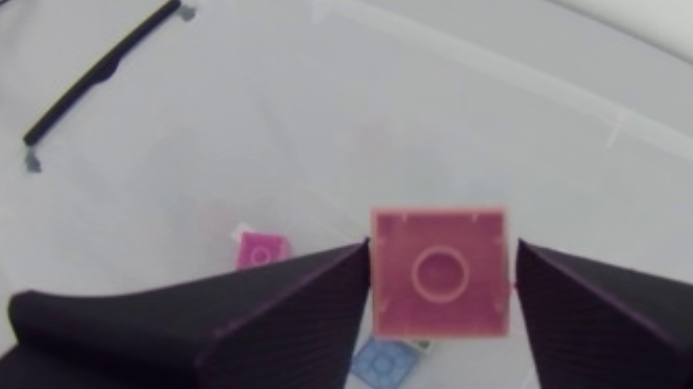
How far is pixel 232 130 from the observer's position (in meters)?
0.284

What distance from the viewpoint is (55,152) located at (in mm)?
197

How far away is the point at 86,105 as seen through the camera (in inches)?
7.79

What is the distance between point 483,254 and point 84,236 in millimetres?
224

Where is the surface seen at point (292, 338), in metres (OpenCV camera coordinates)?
(-0.010, 0.026, 0.083)

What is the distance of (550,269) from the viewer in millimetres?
97

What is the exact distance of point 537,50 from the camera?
0.401 metres

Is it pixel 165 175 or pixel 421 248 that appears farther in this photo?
pixel 165 175

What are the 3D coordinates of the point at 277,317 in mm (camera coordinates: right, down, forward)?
(-12, 21, 78)

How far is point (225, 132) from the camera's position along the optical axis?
282mm

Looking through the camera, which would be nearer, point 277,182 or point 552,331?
point 552,331

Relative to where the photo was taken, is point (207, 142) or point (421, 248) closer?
point (421, 248)

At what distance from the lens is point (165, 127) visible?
0.794 feet

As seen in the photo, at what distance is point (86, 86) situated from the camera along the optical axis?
194 millimetres

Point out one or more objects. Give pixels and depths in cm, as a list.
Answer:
- square red brick (438, 275): 12.4 cm

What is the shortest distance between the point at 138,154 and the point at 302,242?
0.140 metres

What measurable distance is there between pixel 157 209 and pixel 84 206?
56 mm

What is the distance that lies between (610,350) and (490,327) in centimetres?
5.5
